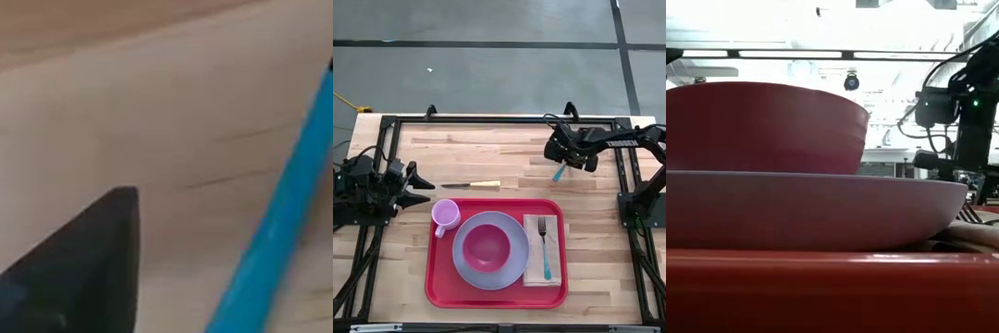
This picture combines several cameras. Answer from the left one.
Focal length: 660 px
[request] So which is further, the spot at <53, 320> or the spot at <11, 219>?
[reply] spot at <11, 219>
[request] Need depth of the spot at <116, 41> from the camera. (in centimeters) Leave out the unit.
[reply] 10.9
[request] How much distance separates the camera from the spot at <295, 315>, in centimeters? Leave out the unit.
[reply] 11.6
[request] What's the distance from my viewpoint to the spot at <43, 22>, in centimeters? Leave out the unit.
[reply] 11.0
[request] is the spot at <320, 158> further away than 5cm from cam
Yes or no?
[reply] Yes
[request] Guess how far the spot at <81, 110> is from the lens. (in centimeters) Leave out the unit.
[reply] 11.3
[request] What is the Euclidean distance between the spot at <11, 219> and the spot at <116, 41>, in centimeters? Leave out the unit.
[reply] 3.8
